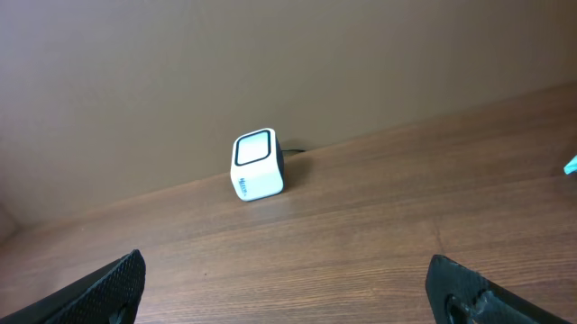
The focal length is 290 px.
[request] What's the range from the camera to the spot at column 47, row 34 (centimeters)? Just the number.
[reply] 59
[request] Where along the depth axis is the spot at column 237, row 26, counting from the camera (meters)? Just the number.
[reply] 0.54
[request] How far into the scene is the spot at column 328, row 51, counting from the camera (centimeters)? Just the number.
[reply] 54
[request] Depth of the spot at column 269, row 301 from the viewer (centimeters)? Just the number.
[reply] 32
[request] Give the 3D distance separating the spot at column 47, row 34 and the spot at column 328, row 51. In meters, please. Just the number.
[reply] 0.57
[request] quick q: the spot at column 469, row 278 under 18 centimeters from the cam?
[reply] yes
